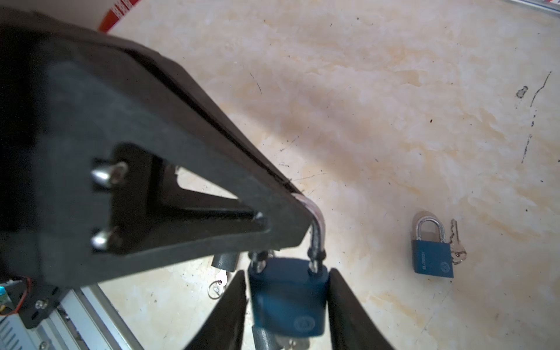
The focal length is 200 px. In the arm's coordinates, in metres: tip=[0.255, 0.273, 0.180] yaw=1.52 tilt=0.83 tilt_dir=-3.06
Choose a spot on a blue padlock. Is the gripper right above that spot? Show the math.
Blue padlock: pixel (289, 300)
Going straight down, the gripper lands at: (281, 283)
Error right in the picture ≈ 0.005 m
Error up in the picture ≈ -0.005 m
Picture right, in the arm's axes = (cos(yaw), sin(yaw)) = (cos(1.52), sin(1.52)) = (0.051, 0.999)
Picture up, in the arm's axes = (-sin(yaw), cos(yaw)) = (-0.999, 0.051)
Move = error right × picture right + error up × picture up = 0.005 × (0.051, 0.999) + (-0.005) × (-0.999, 0.051) = (0.005, 0.005) m
New position = tip + move = (0.255, 0.273) + (0.005, 0.005) = (0.260, 0.278) m
Length of the move = √(0.005² + 0.005²) = 0.007 m
Lined up (within 0.02 m)? 0.007 < 0.02, so yes
